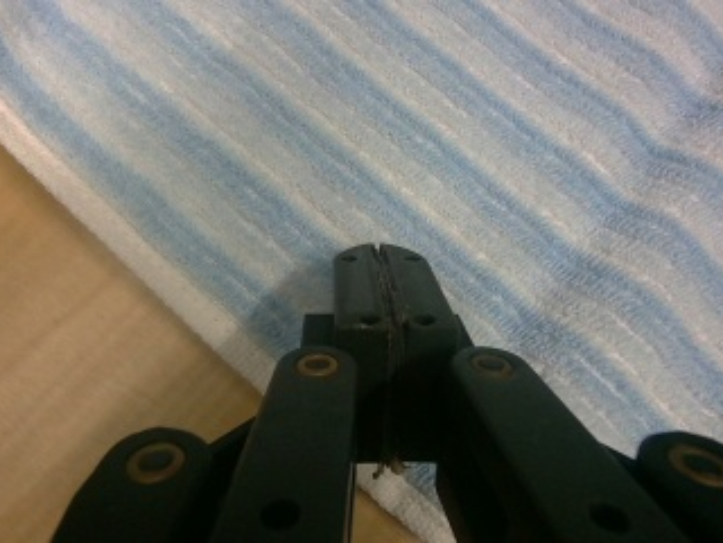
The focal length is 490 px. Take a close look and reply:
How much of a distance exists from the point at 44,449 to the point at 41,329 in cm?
2.6

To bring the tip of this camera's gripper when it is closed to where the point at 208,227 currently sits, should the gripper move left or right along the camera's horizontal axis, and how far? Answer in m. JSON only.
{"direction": "left", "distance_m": 0.038}

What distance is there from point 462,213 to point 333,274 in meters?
0.043

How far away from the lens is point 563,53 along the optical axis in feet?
0.452

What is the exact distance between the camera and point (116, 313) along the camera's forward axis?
106mm

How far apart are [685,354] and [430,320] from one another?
7.9 centimetres

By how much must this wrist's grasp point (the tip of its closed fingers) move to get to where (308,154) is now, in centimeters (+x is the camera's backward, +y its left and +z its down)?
(-0.8, 1.6, -3.7)

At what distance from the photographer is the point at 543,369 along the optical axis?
11.9cm

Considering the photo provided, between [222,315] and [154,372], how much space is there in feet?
0.062

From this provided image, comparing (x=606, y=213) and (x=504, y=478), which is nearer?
(x=504, y=478)

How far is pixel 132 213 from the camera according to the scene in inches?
4.44

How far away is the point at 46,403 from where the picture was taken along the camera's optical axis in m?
0.101

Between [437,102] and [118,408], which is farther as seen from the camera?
[437,102]

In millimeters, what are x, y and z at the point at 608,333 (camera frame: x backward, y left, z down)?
(-120, -59, 15)

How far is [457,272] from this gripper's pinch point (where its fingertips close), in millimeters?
23

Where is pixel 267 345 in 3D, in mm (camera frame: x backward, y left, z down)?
(-110, 21, 17)

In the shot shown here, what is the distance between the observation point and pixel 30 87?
0.382ft

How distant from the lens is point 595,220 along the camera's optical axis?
0.129m

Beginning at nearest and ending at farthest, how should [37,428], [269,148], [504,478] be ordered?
[504,478] → [37,428] → [269,148]

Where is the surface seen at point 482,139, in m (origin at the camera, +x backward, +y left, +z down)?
(-0.130, -0.031, -0.034)

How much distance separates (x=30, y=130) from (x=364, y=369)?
0.330 ft

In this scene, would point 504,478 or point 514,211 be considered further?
point 514,211

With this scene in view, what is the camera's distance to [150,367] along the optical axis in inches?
4.14

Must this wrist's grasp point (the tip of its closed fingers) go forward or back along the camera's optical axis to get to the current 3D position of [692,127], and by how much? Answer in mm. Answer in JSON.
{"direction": "forward", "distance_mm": 24}

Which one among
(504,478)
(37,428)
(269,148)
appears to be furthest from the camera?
(269,148)

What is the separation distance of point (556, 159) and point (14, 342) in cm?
13.8

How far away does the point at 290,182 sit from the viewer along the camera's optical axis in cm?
12.0
